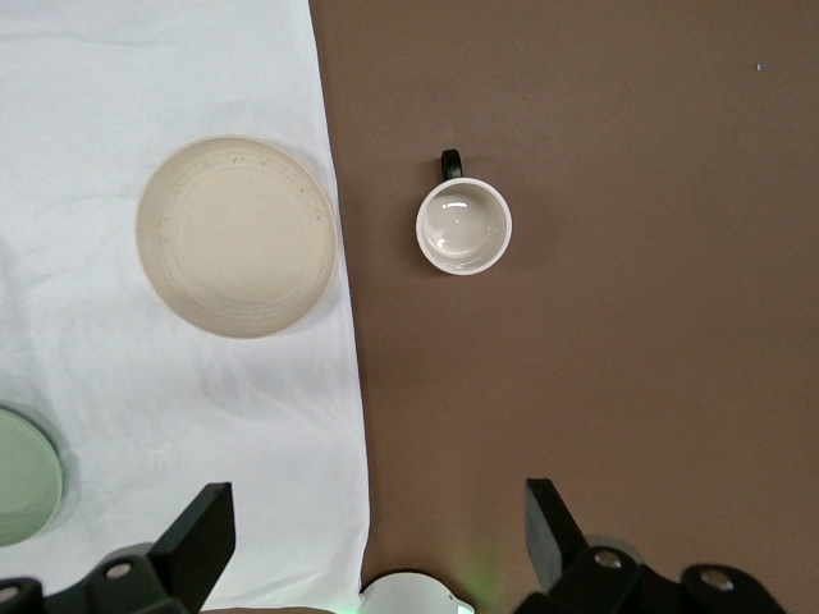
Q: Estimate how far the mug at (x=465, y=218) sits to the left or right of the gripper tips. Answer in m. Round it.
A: It comes to 0.07 metres right.
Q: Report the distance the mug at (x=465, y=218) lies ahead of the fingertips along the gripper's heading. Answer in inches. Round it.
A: 17 inches ahead.
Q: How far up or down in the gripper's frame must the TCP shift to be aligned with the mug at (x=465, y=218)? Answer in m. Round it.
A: Move 0.12 metres up.
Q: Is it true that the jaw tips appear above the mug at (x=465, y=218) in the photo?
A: No.
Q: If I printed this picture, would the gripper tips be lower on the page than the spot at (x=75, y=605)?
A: No.
